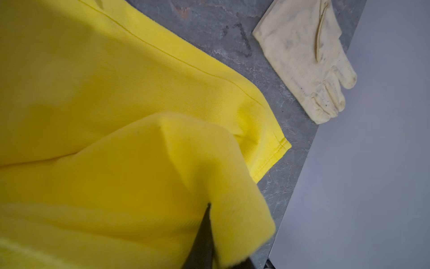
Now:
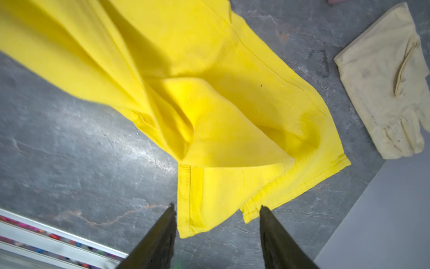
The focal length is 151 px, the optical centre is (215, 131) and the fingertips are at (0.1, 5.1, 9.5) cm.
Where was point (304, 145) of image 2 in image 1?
[244, 142]
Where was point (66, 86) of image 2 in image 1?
out of view
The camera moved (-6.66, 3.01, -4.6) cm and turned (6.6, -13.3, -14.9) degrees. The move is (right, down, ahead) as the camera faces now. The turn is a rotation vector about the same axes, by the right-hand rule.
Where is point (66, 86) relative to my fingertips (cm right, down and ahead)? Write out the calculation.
In image 1: out of view, so can't triangulate
Depth by eye ≈ 17.4 cm
Right of the camera ≈ -17.3 cm
Down from the camera ≈ -4.8 cm
From the fingertips = (right, down, depth) - fingertips = (-17.3, -4.8, 17.4) - (0.1, 5.1, 9.5) = (-17.4, -9.9, 7.9) cm
Between the fingers? no
